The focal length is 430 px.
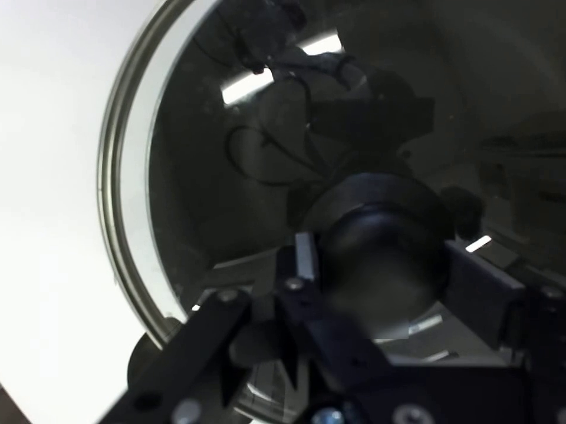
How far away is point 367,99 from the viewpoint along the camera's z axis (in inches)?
10.72

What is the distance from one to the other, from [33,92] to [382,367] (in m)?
0.364

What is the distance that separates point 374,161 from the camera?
0.919 feet

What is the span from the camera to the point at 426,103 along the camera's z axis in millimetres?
265

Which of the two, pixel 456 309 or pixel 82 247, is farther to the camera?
pixel 82 247

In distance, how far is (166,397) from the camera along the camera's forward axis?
3.35 inches

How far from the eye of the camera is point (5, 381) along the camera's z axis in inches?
18.45

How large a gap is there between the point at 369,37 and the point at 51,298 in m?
0.365

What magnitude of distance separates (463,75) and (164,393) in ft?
0.803

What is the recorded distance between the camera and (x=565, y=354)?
89 mm

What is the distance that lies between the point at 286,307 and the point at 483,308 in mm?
62

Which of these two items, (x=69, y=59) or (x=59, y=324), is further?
(x=59, y=324)

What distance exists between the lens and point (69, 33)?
1.067 ft

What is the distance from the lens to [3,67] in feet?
1.146

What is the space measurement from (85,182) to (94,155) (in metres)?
0.027

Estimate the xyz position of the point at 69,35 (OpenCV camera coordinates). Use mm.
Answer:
(-158, -131, 326)

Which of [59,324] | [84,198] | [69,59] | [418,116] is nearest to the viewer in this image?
[418,116]

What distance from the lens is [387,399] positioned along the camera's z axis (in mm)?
75

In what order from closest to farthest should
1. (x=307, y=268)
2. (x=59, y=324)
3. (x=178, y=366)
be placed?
(x=178, y=366) → (x=307, y=268) → (x=59, y=324)

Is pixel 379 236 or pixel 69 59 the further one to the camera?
pixel 69 59

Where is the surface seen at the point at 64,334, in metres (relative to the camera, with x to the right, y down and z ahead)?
(-0.212, 0.120, 0.428)

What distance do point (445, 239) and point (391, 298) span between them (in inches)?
1.28

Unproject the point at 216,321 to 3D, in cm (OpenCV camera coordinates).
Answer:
(-1.7, 2.7, 10.8)
